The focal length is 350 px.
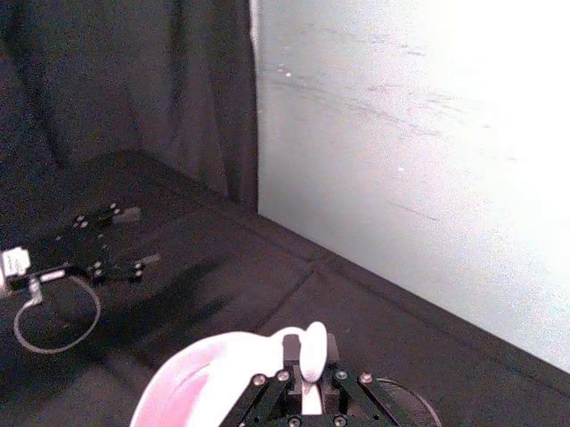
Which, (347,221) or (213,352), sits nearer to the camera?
(213,352)

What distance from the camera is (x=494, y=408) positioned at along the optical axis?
1.313ft

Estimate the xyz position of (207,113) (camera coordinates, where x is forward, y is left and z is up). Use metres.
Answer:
(0.934, 0.204, 0.270)

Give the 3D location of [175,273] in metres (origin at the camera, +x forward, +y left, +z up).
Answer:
(0.550, 0.172, -0.093)

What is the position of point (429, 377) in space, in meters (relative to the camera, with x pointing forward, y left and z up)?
(0.428, -0.179, -0.201)

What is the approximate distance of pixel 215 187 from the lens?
106.0 cm

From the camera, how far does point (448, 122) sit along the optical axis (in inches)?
27.17

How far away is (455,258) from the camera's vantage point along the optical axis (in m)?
0.809

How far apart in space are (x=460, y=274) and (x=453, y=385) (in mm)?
457

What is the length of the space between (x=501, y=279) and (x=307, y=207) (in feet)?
1.685

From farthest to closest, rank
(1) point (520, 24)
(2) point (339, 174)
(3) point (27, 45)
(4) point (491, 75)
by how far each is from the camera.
(2) point (339, 174) → (3) point (27, 45) → (4) point (491, 75) → (1) point (520, 24)

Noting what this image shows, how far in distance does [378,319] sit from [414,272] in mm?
450

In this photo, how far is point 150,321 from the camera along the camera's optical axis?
0.478 metres

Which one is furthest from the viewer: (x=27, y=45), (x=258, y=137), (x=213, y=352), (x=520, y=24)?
(x=258, y=137)

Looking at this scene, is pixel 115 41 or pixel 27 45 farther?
pixel 115 41

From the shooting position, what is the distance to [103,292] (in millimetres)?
515

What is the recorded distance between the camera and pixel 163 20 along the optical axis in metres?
0.762

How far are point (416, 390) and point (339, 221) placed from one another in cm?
59.1

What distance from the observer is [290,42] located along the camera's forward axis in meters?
0.825

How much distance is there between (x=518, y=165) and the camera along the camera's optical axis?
25.53 inches

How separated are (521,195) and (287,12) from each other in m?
0.632

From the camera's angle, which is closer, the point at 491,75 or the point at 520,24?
the point at 520,24

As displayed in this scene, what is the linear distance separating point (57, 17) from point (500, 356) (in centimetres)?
93.5
